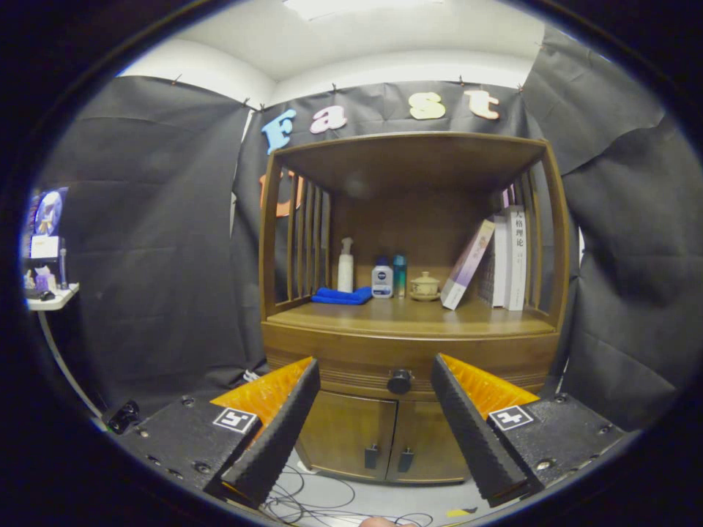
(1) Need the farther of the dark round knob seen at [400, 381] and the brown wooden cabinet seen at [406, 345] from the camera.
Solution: brown wooden cabinet
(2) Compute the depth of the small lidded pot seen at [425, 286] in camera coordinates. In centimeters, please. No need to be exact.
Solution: 59
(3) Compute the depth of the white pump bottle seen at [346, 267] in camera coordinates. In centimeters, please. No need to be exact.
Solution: 70
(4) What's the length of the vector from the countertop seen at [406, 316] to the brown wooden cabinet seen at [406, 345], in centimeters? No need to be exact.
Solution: 12
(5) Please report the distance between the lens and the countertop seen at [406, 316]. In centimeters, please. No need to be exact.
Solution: 45
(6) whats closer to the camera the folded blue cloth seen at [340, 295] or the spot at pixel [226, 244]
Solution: folded blue cloth seen at [340, 295]
